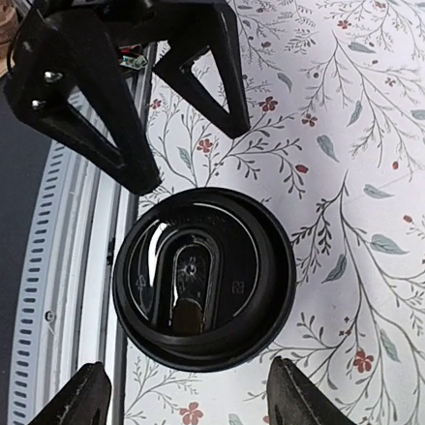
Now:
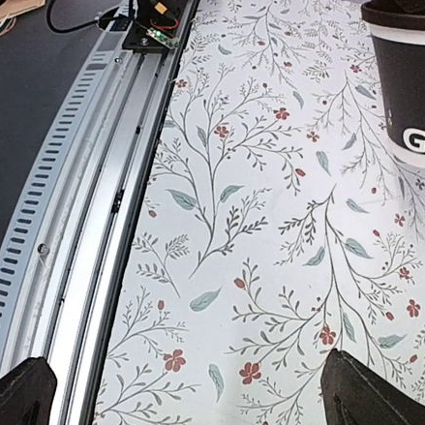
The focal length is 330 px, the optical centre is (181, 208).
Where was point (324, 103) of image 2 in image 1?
[316, 75]
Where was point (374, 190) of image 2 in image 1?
[395, 164]
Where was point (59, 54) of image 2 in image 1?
hidden
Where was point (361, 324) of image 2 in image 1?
[404, 339]
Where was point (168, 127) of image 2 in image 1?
hidden
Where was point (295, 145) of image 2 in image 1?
[291, 137]
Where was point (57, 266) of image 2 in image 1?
[66, 331]
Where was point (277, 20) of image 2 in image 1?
[246, 0]
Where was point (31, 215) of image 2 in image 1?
[35, 283]
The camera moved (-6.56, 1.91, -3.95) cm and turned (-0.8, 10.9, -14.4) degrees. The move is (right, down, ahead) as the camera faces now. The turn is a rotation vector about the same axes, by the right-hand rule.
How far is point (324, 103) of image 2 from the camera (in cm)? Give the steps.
In image 1: (316, 75)
Lens distortion: too large to triangulate
Estimated depth ~ 36.7 cm
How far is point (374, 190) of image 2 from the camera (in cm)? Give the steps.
In image 1: (395, 164)
Lens distortion: too large to triangulate
Estimated depth ~ 30.9 cm
